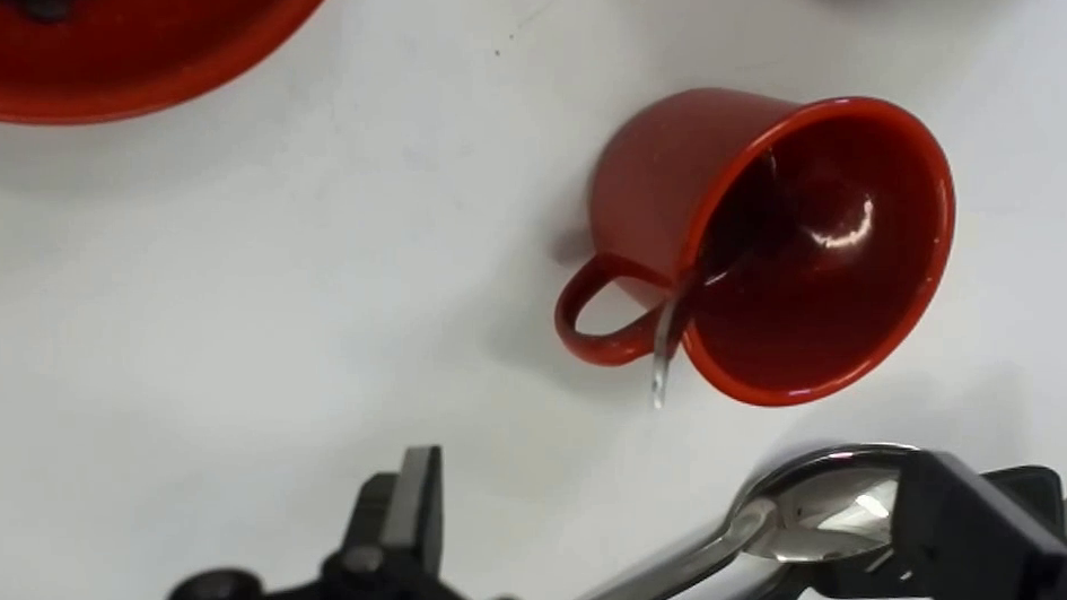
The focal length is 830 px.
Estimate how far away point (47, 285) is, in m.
0.260
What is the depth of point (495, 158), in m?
0.282
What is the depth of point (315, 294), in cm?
28.5
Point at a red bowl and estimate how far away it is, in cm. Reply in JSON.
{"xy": [160, 36], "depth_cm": 21.1}
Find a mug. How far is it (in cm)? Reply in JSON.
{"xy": [772, 203], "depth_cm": 28.7}
